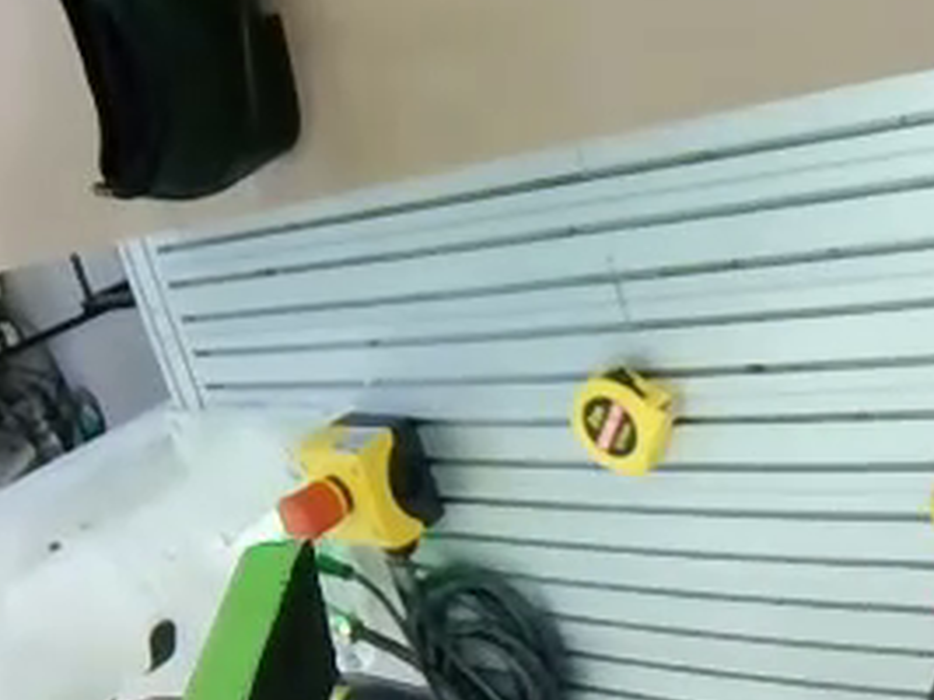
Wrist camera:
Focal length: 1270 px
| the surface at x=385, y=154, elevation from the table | 0.0 centimeters |
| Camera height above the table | 39.1 centimeters |
